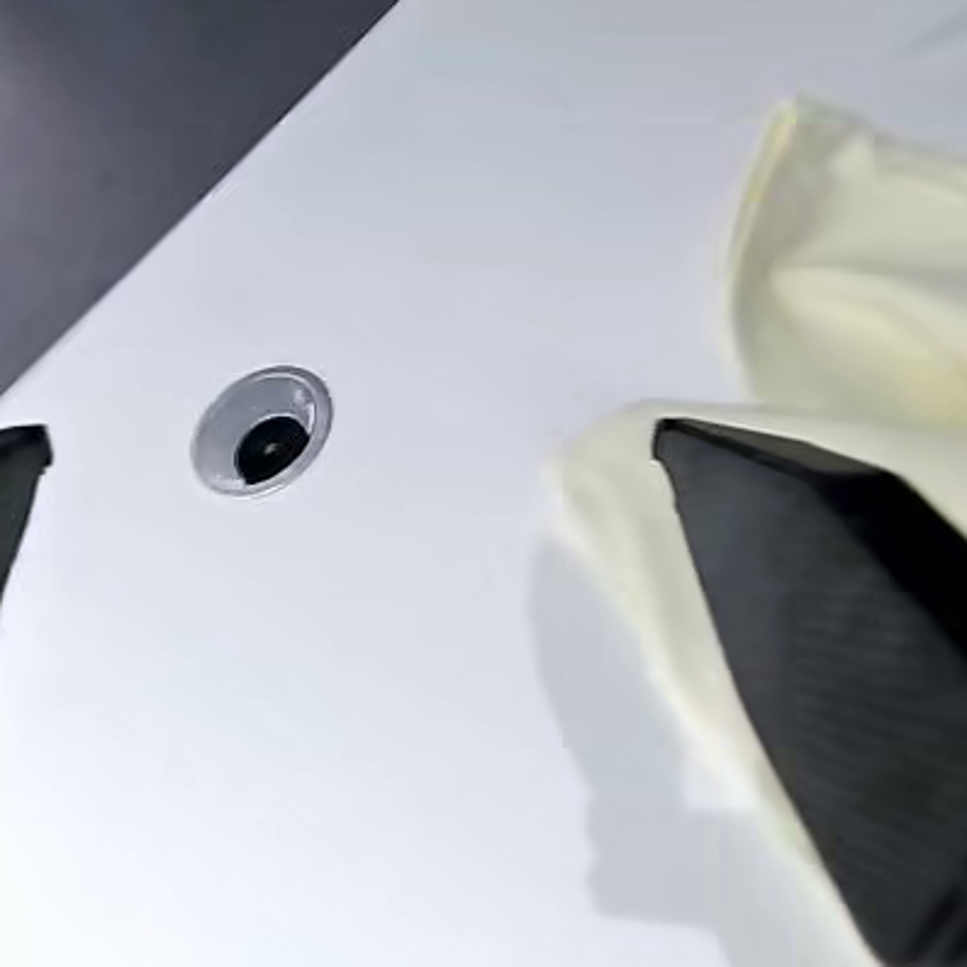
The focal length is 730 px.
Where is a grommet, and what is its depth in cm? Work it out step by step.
Position in the image: (261, 432)
Opposite edges: (208, 486), (317, 378)
Size in pixels = √((317 - 208)² + (486 - 378)²) = 153 px
Physical size ≈ 6.1 cm
Distance = focal length × physical size / size in pixels = 730 × 6.1 / 153 = 29.1 cm
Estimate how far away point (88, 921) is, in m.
0.207
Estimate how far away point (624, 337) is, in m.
0.254
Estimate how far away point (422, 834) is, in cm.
18.9
